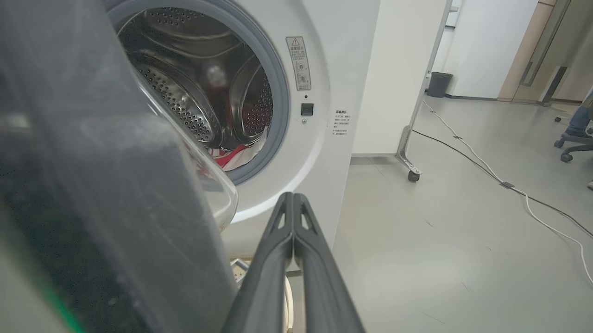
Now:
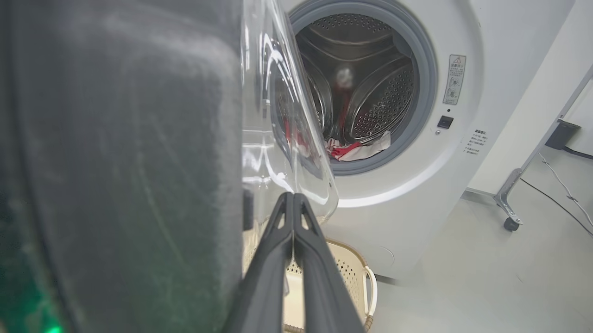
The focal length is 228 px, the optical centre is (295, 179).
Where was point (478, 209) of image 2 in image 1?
[386, 170]
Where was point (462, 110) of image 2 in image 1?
[318, 94]
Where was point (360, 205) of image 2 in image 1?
[257, 212]
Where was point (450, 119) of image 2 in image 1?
[310, 105]
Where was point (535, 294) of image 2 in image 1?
[443, 232]
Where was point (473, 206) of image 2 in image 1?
[380, 168]
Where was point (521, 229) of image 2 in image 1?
[423, 178]
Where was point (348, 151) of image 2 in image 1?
[229, 158]
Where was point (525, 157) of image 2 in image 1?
[410, 115]
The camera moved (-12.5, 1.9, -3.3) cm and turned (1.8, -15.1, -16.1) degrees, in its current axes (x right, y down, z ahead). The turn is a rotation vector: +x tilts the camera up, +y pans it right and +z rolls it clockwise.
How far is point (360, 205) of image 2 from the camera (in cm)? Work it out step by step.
Match in image 1: (257, 212)
Lens distortion: small
Corrected for the turn = (257, 212) rotated by (-1.8, 15.1, 16.1) degrees = (308, 215)
Shift in x = 308 − 360 = -52 px
Pixels from centre = 308 − 295 = 13 px
Depth = (focal length × move right − pixels from centre × move ahead) ÷ shift = (228 × (-12.5) − 13 × (-3.3)) ÷ (-52) = (-2850 − (-42.9)) ÷ (-52) = -2807.1 ÷ (-52) = 54.0 cm
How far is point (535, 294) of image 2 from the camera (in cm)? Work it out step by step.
Match in image 1: (443, 232)
Lens distortion: too large to triangulate
Depth ≈ 72.3 cm
